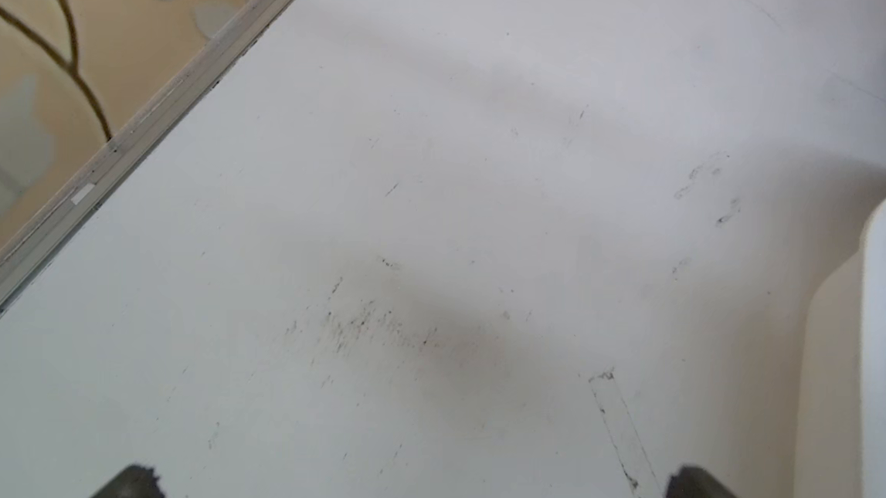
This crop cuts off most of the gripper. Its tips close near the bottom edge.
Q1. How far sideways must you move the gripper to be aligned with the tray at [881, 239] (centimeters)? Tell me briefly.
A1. Just about 18cm right.

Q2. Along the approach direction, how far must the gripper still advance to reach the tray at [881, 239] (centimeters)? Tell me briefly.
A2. Roughly 11cm.

